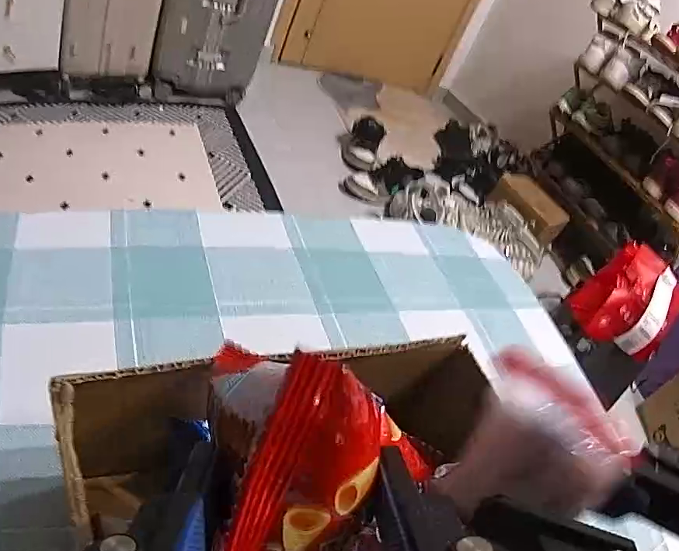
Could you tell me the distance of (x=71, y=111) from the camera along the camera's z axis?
1.362 metres

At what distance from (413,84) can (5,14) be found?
2.146 metres

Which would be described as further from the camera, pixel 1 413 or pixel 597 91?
pixel 597 91

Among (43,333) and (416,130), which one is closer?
(43,333)

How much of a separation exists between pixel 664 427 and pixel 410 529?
159.9 cm

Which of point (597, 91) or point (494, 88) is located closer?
point (597, 91)

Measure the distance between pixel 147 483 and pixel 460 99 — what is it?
278.2cm

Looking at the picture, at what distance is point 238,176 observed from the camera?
1.365m

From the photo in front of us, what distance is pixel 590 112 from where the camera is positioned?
159.7 cm

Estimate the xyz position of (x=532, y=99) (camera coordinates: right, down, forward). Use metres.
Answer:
(0.986, -0.915, 2.192)

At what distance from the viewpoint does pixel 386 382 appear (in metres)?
0.263

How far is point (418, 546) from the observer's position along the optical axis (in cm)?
7.5

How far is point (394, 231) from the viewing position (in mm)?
544

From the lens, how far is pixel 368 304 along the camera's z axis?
442 millimetres

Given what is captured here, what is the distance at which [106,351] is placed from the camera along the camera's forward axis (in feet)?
0.976

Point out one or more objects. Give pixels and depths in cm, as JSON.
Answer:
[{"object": "red chip bag", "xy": [304, 460], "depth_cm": 9.6}]

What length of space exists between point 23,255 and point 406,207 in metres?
1.212

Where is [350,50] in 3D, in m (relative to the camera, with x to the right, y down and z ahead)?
(0.077, -1.196, 2.333)
